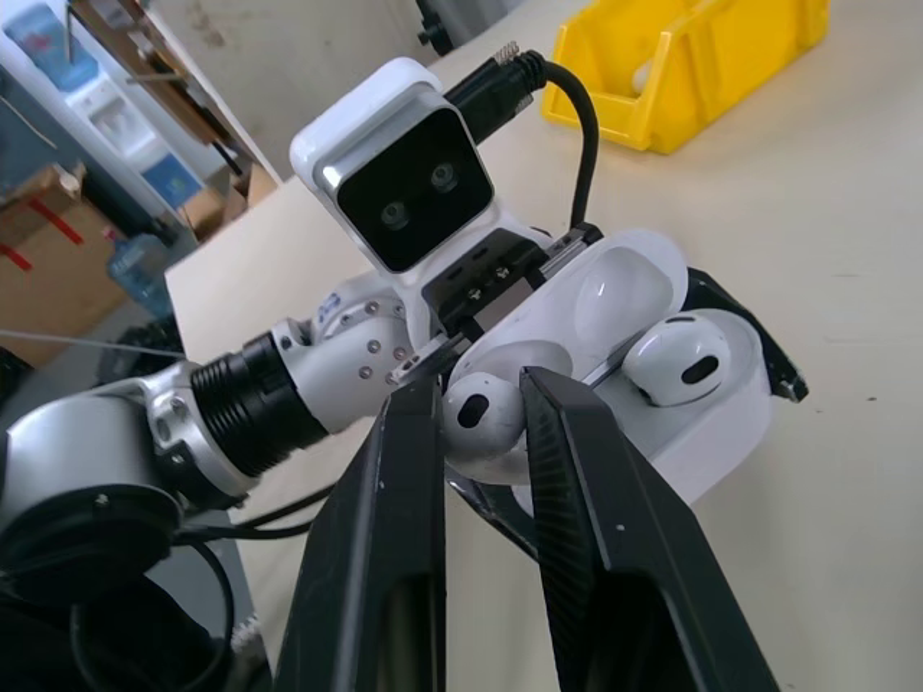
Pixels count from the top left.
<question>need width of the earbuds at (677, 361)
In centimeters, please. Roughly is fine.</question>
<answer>2cm.</answer>
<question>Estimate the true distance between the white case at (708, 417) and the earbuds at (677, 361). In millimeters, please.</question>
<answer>14mm.</answer>
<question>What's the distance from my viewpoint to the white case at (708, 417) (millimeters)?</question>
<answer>112mm.</answer>
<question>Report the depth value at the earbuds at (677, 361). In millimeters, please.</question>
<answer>110mm.</answer>
